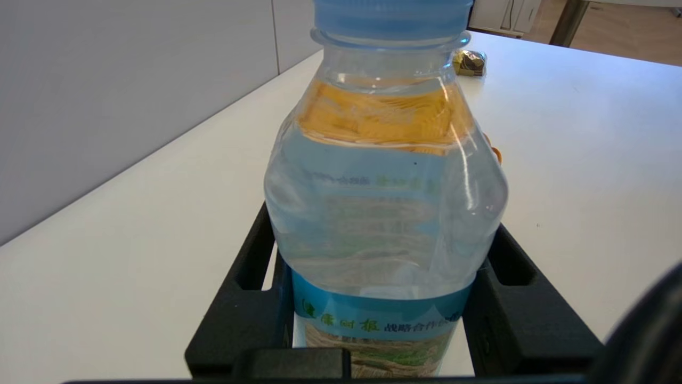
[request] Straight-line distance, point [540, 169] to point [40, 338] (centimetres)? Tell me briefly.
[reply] The straight-line distance between point [540, 169] and point [40, 338] is 45.0 cm.
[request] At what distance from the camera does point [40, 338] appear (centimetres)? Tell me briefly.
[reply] Looking through the camera, point [40, 338] is about 22.4 cm away.
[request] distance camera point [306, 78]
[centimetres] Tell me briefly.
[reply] Point [306, 78] lies at roughly 54.6 cm from the camera.
